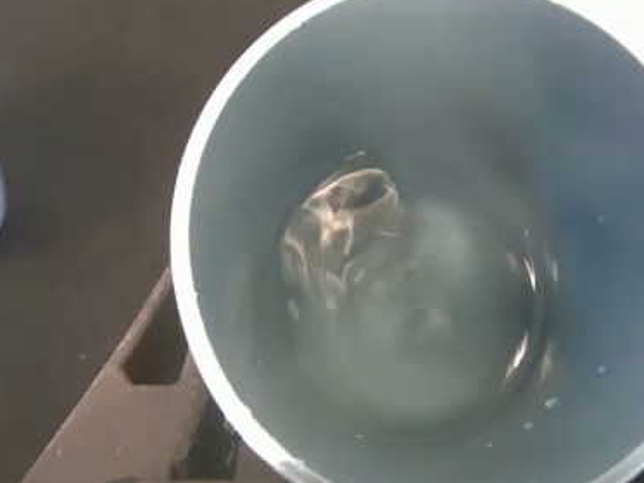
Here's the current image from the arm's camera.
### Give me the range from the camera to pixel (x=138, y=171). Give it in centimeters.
Roughly 28.4 cm

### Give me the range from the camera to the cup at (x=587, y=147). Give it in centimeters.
Roughly 9.7 cm

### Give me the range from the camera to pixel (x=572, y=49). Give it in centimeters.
Roughly 8.5 cm

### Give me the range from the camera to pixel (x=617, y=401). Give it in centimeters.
Roughly 8.2 cm

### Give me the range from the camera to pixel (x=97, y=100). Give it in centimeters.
Roughly 28.5 cm

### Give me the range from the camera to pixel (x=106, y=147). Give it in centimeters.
Roughly 28.3 cm

